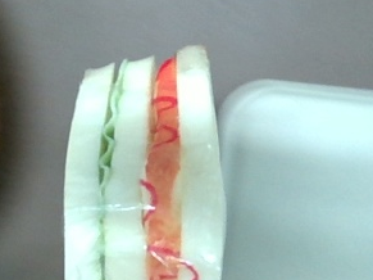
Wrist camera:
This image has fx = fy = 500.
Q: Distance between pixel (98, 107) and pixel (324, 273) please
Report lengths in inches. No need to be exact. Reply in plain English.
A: The actual distance between pixel (98, 107) and pixel (324, 273) is close to 10 inches.
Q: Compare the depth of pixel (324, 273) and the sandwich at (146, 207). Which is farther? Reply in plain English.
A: As for pixel (324, 273) and the sandwich at (146, 207), the farther away is pixel (324, 273).
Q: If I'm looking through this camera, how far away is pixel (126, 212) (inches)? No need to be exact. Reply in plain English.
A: Measured from the camera, pixel (126, 212) is 5 inches away.
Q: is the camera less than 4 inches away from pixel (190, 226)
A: No.
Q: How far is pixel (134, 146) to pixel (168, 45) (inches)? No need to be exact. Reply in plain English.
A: Measured point to point, pixel (134, 146) and pixel (168, 45) are 8 inches apart.
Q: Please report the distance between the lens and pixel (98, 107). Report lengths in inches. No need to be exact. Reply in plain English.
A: The camera sees pixel (98, 107) at a depth of 6 inches.
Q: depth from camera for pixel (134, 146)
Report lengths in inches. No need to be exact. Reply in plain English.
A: Relative to the camera, pixel (134, 146) sits at a depth of 6 inches.
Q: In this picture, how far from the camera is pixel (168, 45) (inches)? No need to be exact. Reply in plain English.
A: From where the picture was taken, pixel (168, 45) is about 14 inches away.
